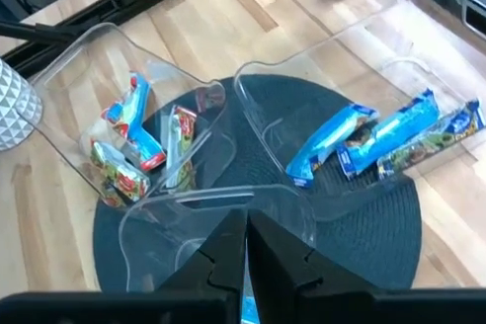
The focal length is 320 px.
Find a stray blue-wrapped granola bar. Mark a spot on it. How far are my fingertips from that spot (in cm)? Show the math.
Where the fingertips would meet: pixel (251, 226), depth: about 10.9 cm
Stray blue-wrapped granola bar: pixel (460, 123), depth: about 32.9 cm
Forward = object depth - fingertip depth = 32.9 - 10.9 = 22.0 cm
Right of the fingertips: about 23.8 cm
Down from the fingertips: about -6.8 cm
Straight-line distance = sqrt(forward^2 + right^2 + down^2) = sqrt(22.0^2 + 23.8^2 + (-6.8)^2) = 33.1 cm
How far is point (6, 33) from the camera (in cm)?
51.1
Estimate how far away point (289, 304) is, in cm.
6.5
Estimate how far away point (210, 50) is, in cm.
50.4
